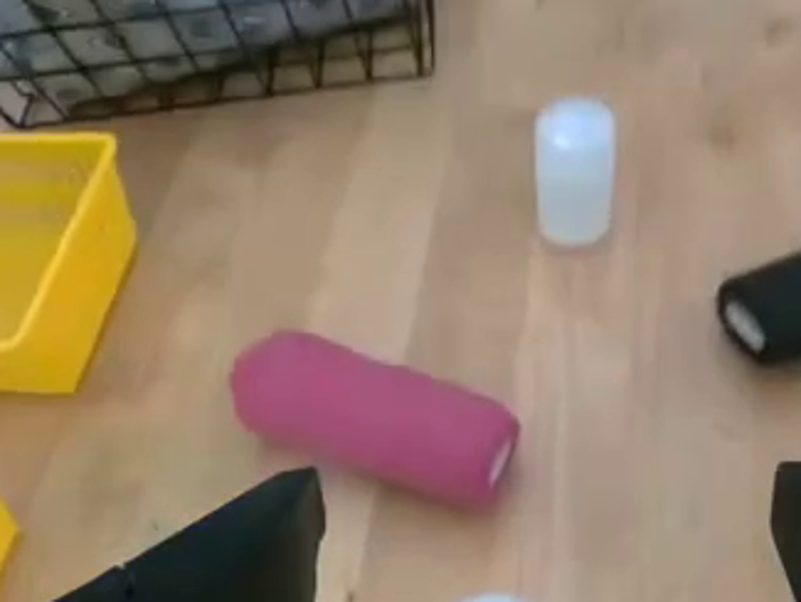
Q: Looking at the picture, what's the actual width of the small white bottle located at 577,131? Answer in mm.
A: 31 mm
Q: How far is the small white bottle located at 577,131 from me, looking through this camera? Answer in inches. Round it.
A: 12 in
